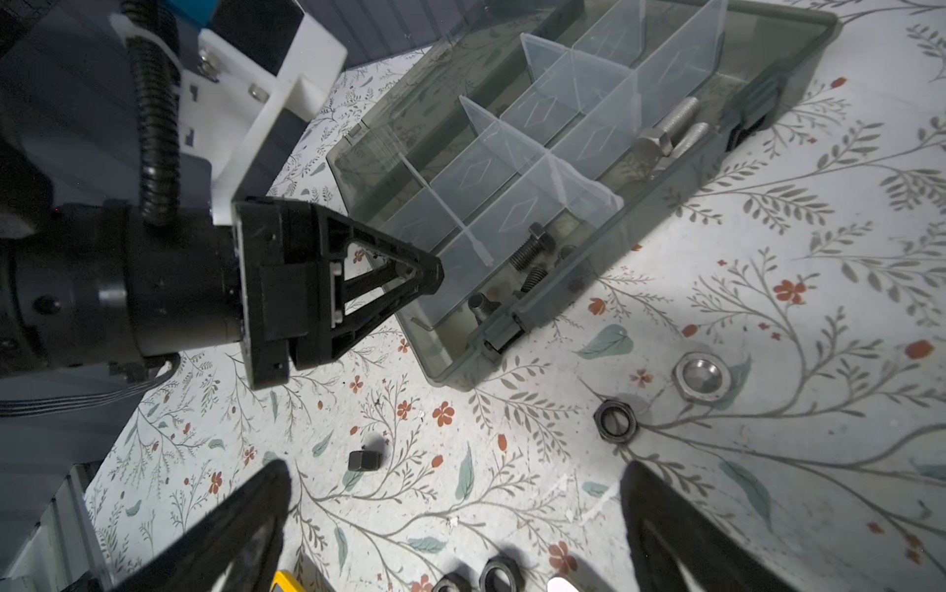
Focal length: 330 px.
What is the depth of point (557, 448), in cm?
19.9
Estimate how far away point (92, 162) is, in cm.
44.1
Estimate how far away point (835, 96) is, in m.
0.208
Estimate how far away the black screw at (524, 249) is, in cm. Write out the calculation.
Physical size ≈ 3.3 cm
Opposite edges: (510, 259), (548, 233)
Size in pixels = √((548 − 510)² + (259 − 233)²) = 46 px
Depth = focal length × physical size ÷ size in pixels = 330 × 3.3 ÷ 46 = 23.7 cm
